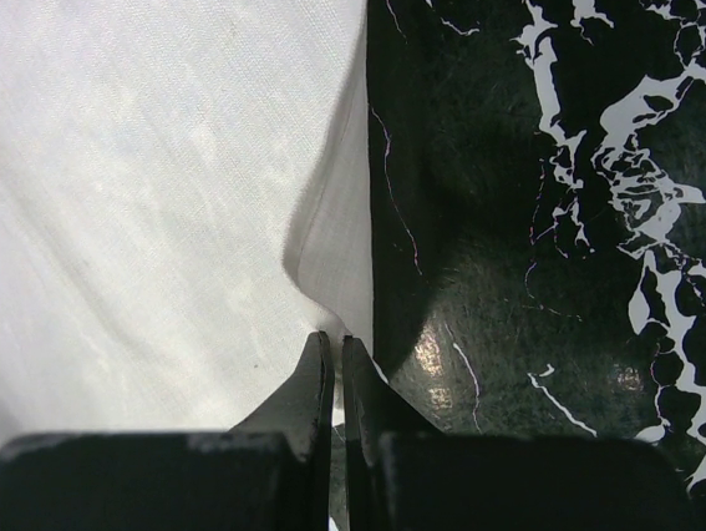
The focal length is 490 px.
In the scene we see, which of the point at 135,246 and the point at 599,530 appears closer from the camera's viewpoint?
the point at 599,530

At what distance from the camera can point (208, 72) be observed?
8.44 inches

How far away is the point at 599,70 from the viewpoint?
157mm

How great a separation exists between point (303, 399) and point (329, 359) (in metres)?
0.028

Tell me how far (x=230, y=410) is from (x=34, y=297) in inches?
6.42

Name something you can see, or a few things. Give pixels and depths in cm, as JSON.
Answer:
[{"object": "black marbled bench", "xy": [539, 227], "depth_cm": 17.7}, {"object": "napkin", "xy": [128, 191], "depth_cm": 25.5}]

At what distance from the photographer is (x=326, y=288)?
0.178 metres

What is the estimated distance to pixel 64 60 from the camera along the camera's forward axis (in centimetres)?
24.7

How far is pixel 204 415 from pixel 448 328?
0.534ft

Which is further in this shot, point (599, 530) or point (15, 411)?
point (15, 411)

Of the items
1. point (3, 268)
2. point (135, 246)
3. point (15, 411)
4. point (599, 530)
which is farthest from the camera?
point (15, 411)

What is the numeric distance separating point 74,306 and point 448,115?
0.258 m

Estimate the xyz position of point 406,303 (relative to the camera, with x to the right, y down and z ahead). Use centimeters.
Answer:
(2.3, 1.6, 20.8)

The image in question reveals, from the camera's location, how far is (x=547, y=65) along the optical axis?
0.162 metres

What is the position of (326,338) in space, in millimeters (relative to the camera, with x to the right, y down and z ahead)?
(-7, 21, 139)

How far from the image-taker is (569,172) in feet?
0.552

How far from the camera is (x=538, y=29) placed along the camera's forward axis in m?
0.160

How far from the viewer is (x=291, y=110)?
8.01 inches
